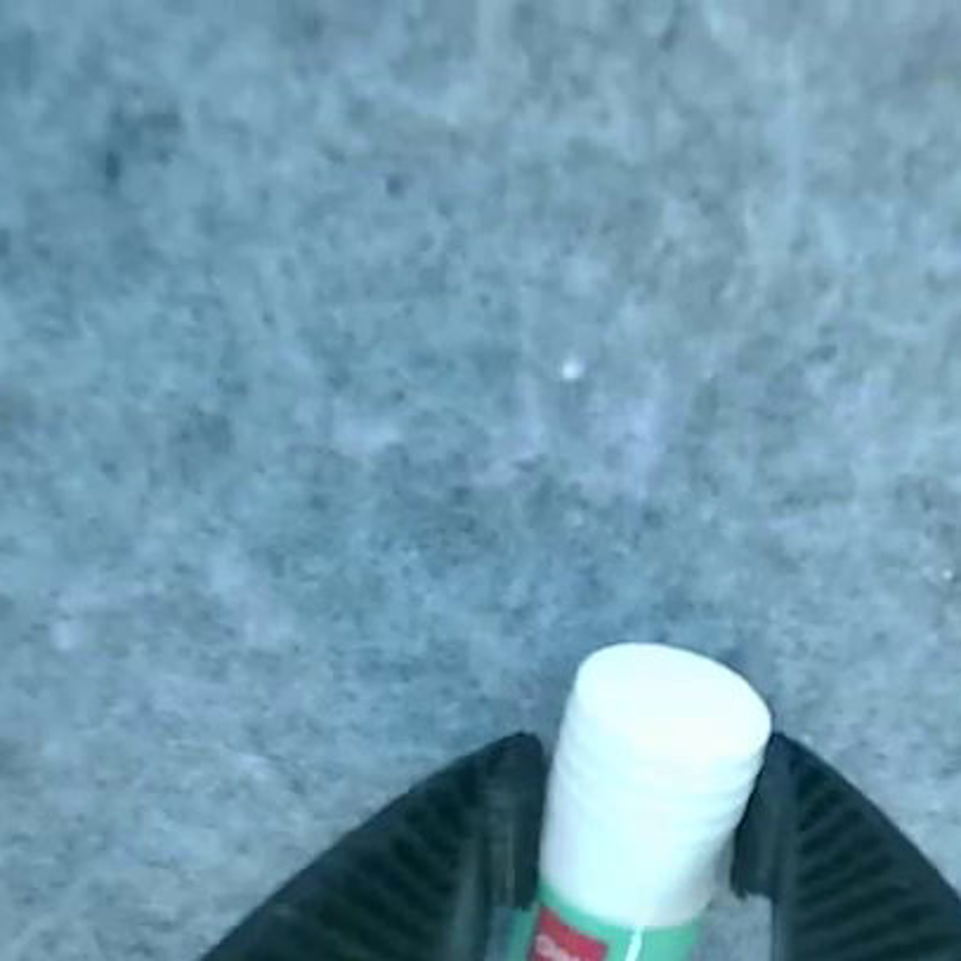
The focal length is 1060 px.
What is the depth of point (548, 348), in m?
0.12
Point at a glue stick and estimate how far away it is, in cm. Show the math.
Position in the image: (662, 730)
Endpoints: (538, 882), (698, 923)
Size in the image = sqrt((698 - 538)^2 + (923 - 882)^2) = 165 px
True size: about 1.8 cm
Depth = focal length * true size / size in the image = 1060 * 1.8 / 165 = 11.6 cm
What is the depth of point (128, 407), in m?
0.12
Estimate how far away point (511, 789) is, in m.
0.12
